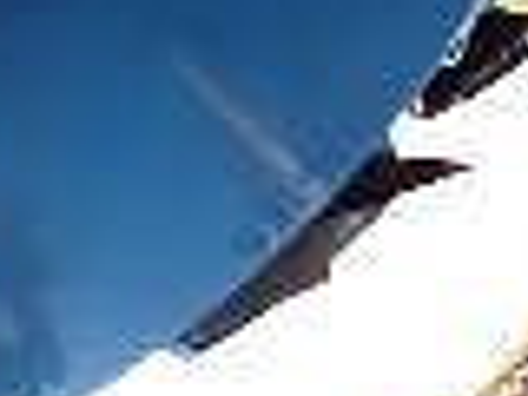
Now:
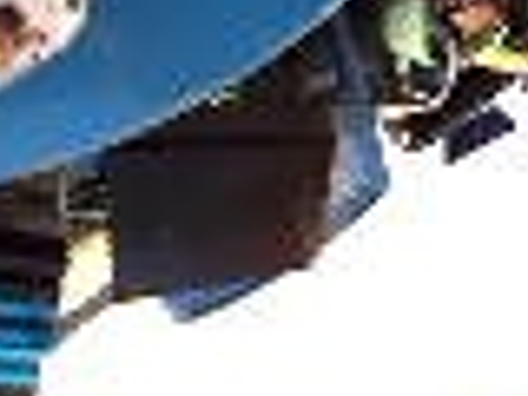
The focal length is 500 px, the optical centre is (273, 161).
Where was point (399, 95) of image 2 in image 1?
hidden
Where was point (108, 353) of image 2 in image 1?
hidden
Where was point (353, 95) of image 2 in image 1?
hidden
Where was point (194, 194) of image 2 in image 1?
hidden
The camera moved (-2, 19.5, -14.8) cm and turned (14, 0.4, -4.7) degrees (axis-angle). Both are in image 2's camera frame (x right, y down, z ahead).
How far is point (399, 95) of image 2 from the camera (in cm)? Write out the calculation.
In image 1: hidden, so can't triangulate
Depth ≈ 109.1 cm
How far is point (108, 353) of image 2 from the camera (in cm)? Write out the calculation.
In image 1: hidden, so can't triangulate
Depth ≈ 135.9 cm
